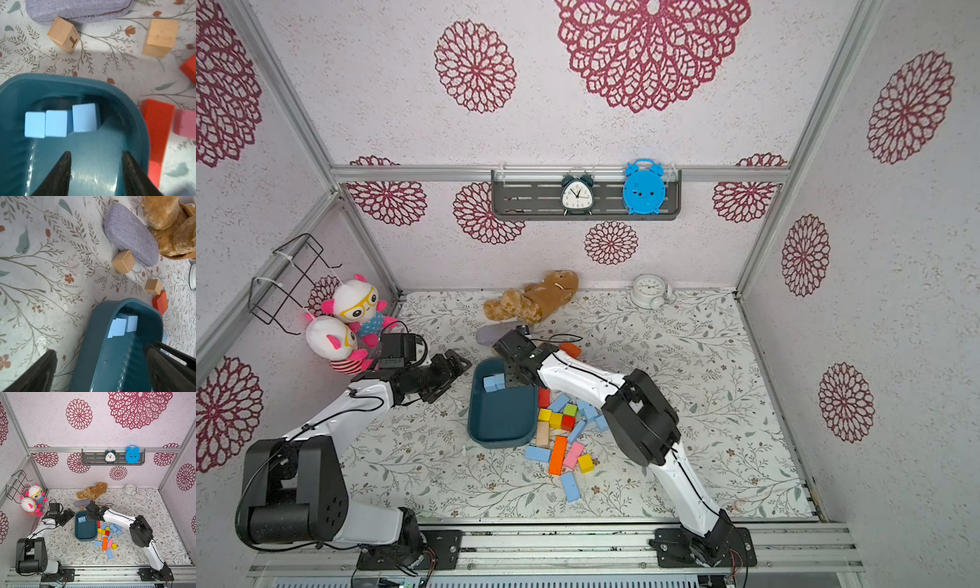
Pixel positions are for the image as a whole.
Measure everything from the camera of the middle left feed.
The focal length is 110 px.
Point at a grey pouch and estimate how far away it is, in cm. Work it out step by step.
Pixel: (131, 236)
Opposite edges: (119, 249), (143, 224)
Size in the image = √((143 − 119)² + (249 − 224)²) = 35 px
Physical size ≈ 6.4 cm
Depth = focal length × physical size / size in the image = 110 × 6.4 / 35 = 20.1 cm
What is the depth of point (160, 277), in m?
0.325
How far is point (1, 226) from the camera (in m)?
0.121
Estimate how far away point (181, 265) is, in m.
0.411
